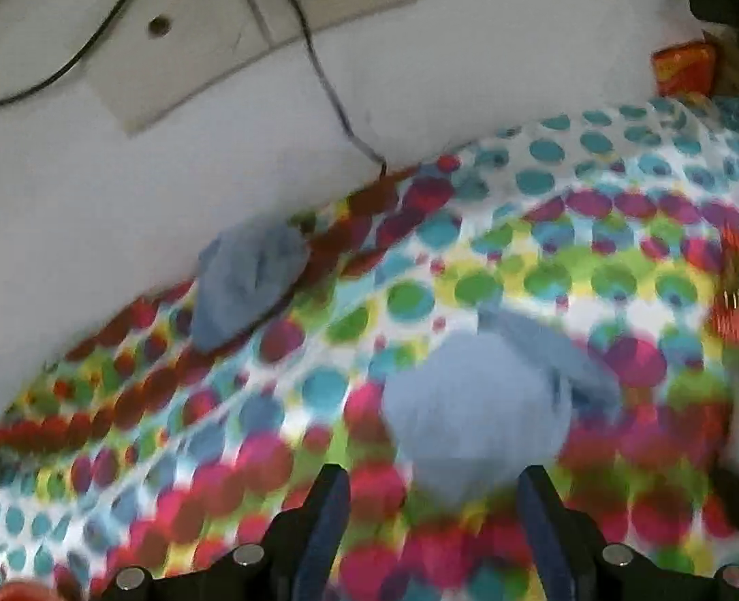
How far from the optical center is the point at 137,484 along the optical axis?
0.192m

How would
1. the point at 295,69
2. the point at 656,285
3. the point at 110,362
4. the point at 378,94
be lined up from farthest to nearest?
the point at 110,362 → the point at 378,94 → the point at 295,69 → the point at 656,285

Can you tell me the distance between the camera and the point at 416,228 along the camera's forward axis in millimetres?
225

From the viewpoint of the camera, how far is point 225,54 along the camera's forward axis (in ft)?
0.574

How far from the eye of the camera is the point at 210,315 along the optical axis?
0.215 meters

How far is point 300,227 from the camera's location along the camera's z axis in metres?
0.259

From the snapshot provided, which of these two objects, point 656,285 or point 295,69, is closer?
point 656,285

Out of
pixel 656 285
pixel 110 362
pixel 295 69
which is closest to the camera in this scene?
pixel 656 285

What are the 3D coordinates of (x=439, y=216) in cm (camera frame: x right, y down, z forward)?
(3.7, -4.7, 22.5)

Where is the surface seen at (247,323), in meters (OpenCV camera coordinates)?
(-0.066, 0.011, 0.220)

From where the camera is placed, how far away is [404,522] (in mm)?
147

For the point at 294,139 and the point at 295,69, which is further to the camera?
the point at 294,139

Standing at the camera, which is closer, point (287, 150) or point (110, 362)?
point (287, 150)

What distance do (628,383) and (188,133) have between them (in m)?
0.249

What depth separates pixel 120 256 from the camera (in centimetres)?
23.3

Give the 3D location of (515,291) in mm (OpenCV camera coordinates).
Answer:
(70, -5, 192)

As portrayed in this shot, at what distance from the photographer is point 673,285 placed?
0.546ft

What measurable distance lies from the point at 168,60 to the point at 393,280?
16.6cm

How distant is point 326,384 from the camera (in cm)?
19.4

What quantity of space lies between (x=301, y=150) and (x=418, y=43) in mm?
91

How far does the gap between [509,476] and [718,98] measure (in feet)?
1.218

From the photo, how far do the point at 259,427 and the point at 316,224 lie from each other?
0.419 feet

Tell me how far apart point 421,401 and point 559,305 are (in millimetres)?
79
